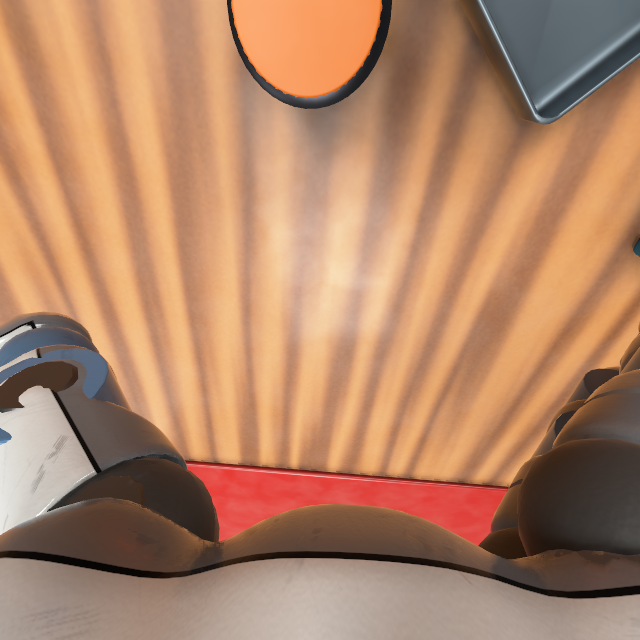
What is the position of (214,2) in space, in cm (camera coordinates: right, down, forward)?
(-5.8, -17.5, 18.3)

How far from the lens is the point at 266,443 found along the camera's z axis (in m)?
0.416

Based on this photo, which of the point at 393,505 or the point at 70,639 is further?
the point at 393,505

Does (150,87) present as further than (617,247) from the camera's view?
No

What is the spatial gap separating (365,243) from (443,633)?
0.814 ft

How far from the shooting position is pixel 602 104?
0.655 feet

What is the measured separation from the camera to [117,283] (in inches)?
11.45

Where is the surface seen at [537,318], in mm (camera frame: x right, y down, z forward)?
(189, -1, 289)

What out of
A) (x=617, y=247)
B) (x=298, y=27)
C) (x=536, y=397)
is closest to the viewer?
(x=298, y=27)

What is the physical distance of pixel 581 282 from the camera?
26.7 centimetres

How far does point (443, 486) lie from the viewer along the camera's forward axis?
438 mm

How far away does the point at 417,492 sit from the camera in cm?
44.9

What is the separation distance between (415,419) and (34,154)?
40.9 centimetres

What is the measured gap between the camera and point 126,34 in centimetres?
19.2

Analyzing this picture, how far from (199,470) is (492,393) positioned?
14.83 inches

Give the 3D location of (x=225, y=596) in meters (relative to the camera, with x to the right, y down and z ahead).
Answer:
(-0.008, 0.025, 0.030)

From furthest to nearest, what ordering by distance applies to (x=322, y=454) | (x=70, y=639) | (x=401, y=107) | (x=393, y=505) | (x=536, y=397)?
(x=393, y=505) > (x=322, y=454) > (x=536, y=397) > (x=401, y=107) > (x=70, y=639)

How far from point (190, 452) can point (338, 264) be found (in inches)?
13.05

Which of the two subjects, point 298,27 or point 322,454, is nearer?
point 298,27

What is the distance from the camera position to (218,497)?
0.485m

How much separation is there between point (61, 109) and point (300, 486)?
0.459 m

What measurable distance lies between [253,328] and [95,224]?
15.0cm

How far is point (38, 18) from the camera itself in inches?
7.49
